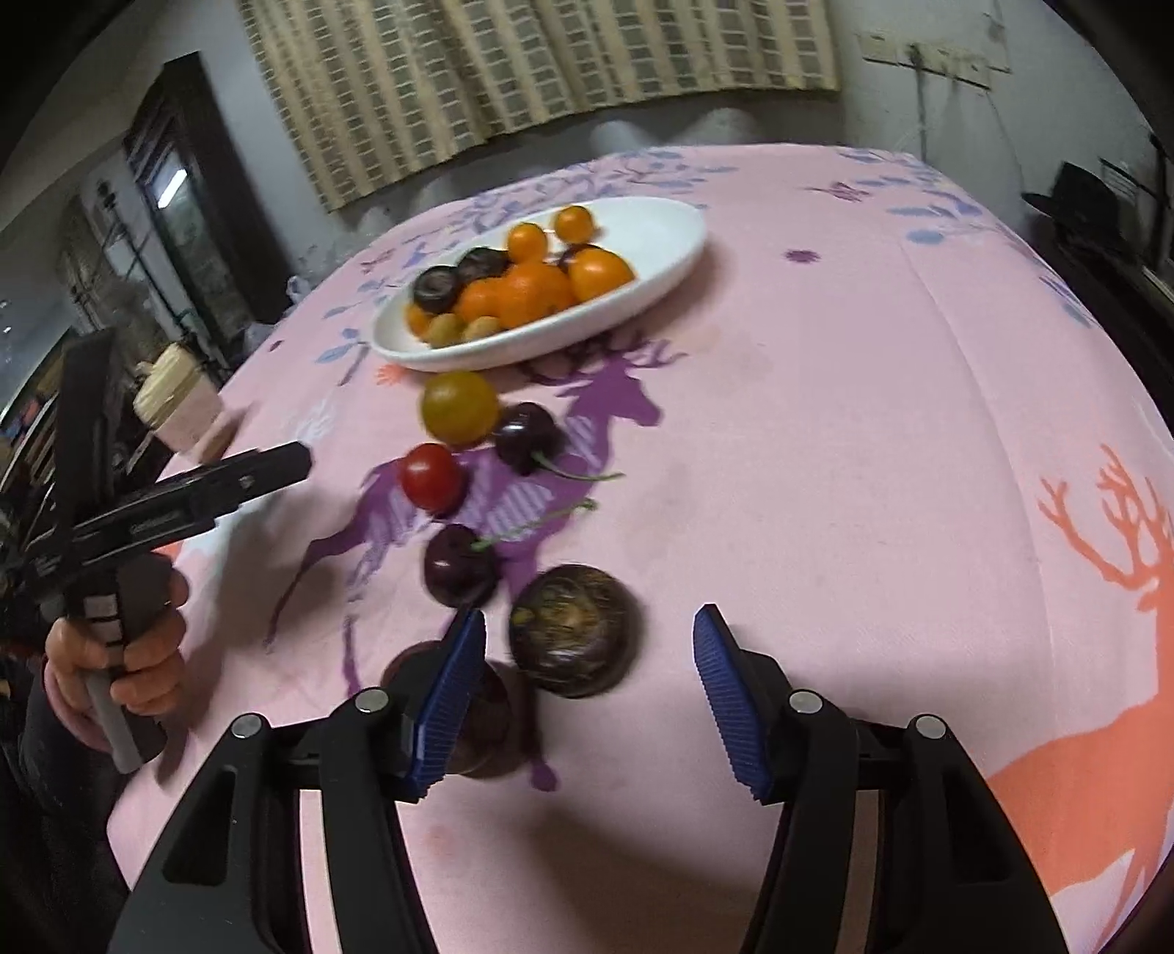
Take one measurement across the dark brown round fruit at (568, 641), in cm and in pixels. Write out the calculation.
Real span: about 4.1 cm
Endpoints: (548, 692), (598, 569)
Span in the image = sqrt((598 - 548)^2 + (692 - 569)^2) = 133 px
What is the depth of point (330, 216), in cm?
111.8
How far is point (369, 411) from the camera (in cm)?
27.6
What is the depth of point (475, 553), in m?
0.158
